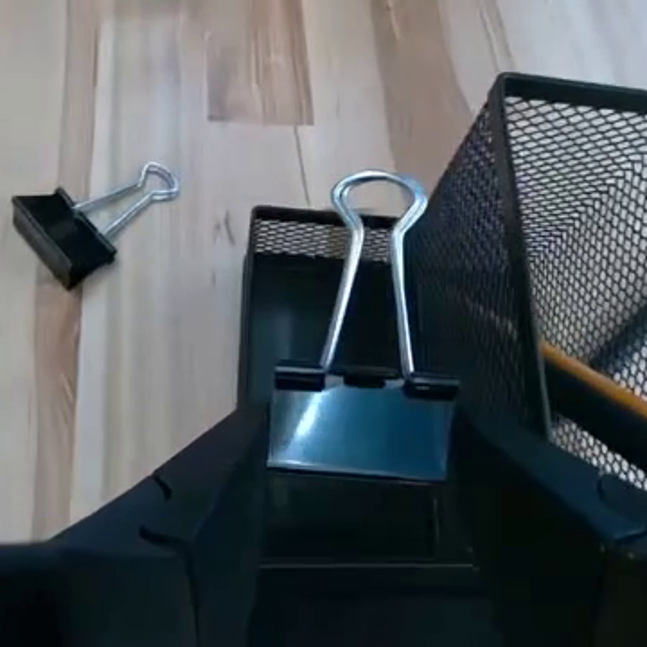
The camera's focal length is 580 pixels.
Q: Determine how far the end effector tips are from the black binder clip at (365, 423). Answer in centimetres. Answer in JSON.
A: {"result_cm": 0.9}
